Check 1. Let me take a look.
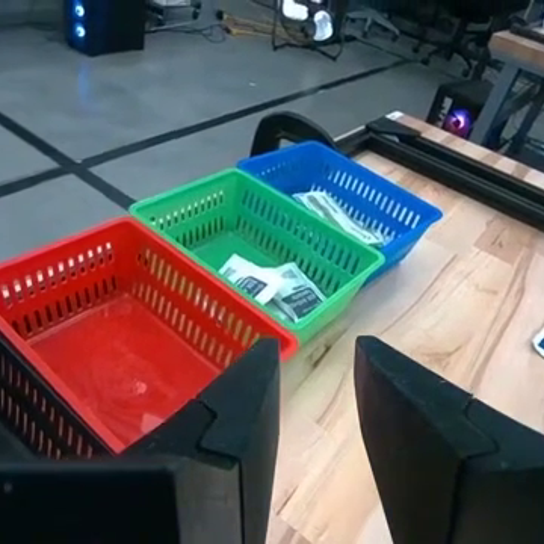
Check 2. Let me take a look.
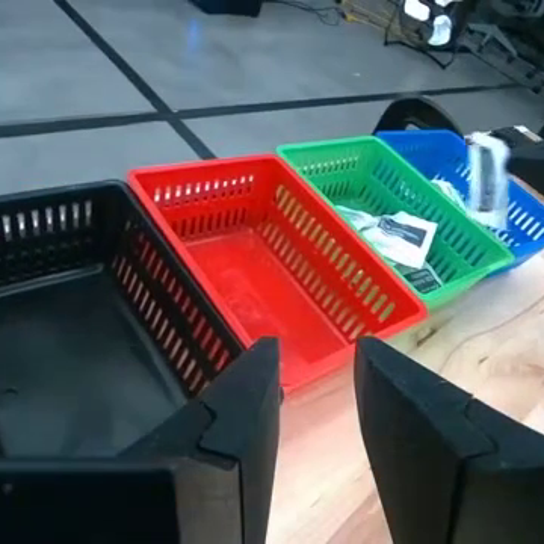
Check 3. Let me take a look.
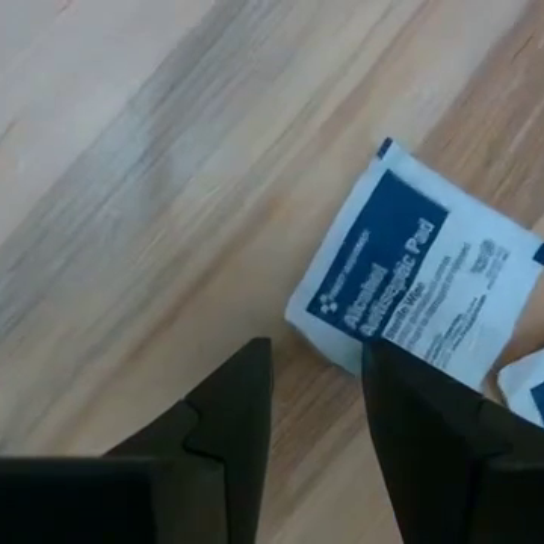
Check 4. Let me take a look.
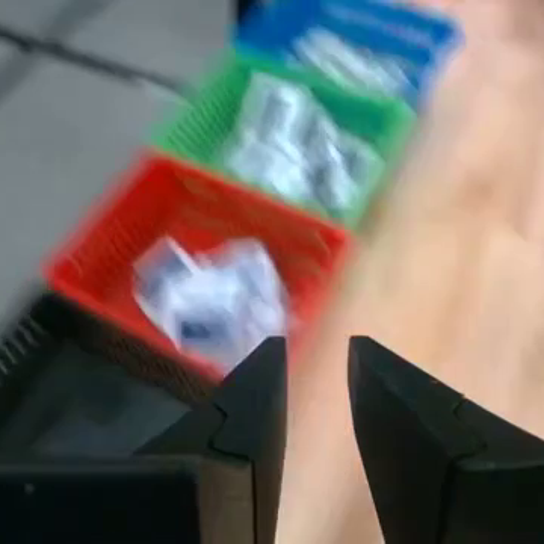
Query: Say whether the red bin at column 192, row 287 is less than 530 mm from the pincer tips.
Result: yes
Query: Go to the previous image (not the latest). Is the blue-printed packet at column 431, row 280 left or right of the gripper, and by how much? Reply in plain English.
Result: 26 mm right to line up with the blue-printed packet at column 431, row 280.
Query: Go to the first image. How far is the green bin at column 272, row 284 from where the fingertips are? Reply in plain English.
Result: Close to 248 mm.
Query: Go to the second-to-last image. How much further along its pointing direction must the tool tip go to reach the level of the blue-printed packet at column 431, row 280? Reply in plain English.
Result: Around 10 mm to go.
